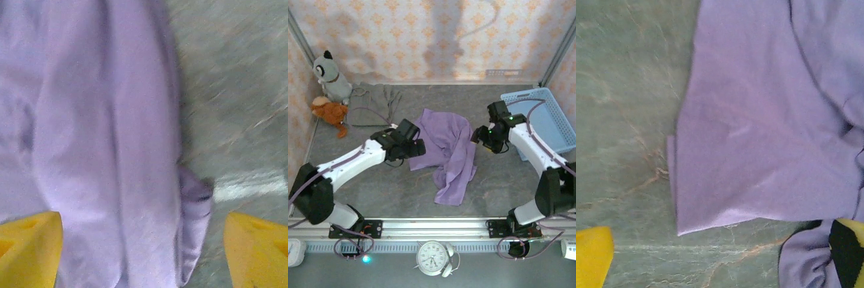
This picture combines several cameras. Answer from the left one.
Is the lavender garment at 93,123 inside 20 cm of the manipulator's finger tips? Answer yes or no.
Yes.
